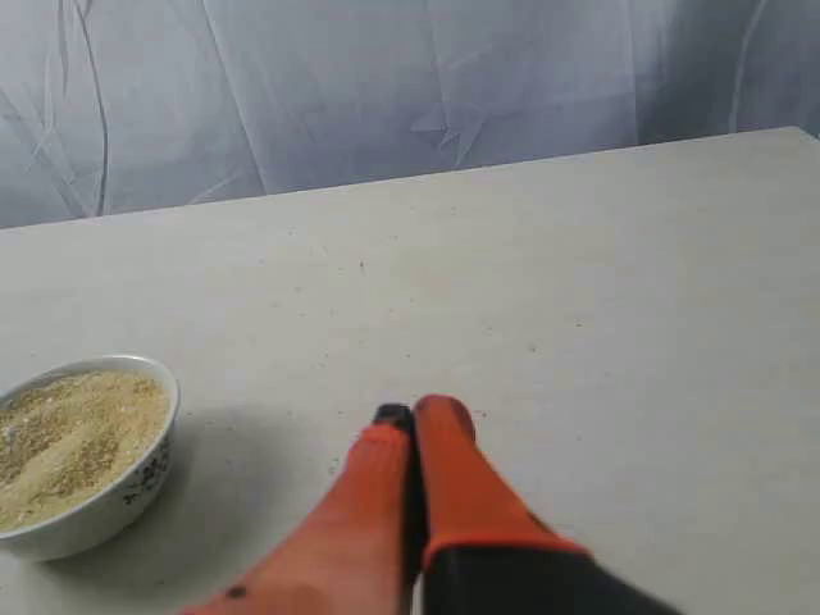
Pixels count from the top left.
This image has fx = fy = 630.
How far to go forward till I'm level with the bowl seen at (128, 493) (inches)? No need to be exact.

6 in

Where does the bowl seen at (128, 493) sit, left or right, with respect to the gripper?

left

